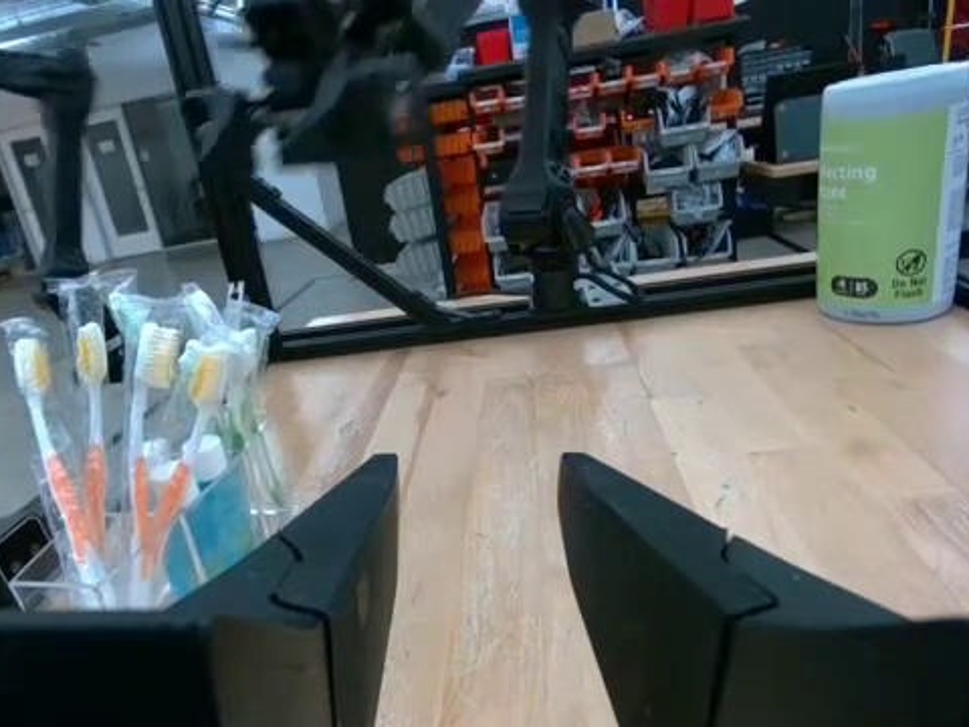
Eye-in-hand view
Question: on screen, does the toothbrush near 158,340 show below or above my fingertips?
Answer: In the picture, the toothbrush near 158,340 is above the fingertips.

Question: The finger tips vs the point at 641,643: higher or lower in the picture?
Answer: The finger tips are higher in the picture.

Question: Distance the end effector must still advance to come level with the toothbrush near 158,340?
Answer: The axial distance from the jaws to the toothbrush near 158,340 is 19.9cm.

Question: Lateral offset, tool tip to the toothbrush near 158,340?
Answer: The left-right offset of the toothbrush near 158,340 with respect to the end effector is 13.3cm left.

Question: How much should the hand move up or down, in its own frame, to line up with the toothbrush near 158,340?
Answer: The up/down move of the end effector in its own frame that lines it up with the toothbrush near 158,340 is 4.2cm down.

